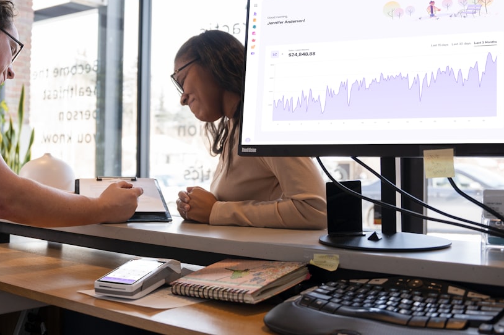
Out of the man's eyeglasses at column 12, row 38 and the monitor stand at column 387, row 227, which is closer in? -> The monitor stand
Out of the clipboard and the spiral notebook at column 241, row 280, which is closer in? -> The spiral notebook
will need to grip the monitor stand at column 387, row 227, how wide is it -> Approx. 0.8 feet
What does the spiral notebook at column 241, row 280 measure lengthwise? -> Approx. 0.8 feet
